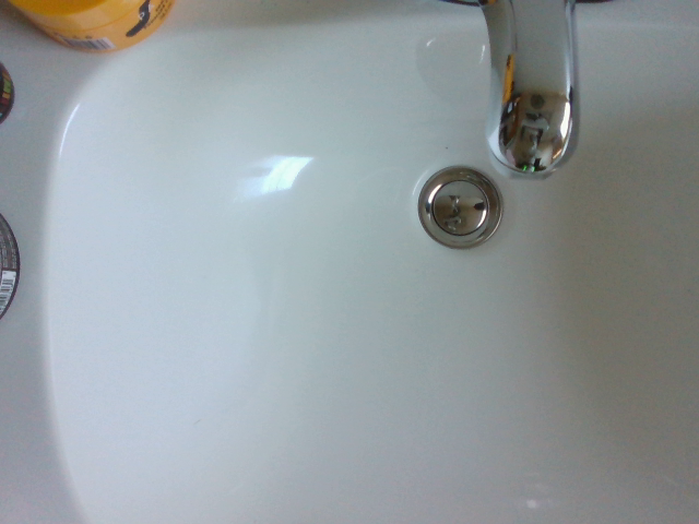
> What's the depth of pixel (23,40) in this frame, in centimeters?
33.8
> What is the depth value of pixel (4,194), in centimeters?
33.6
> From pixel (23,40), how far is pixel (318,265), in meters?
0.191
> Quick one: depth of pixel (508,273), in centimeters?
37.5
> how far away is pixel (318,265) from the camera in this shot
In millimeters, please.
378
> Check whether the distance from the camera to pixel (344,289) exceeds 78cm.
No
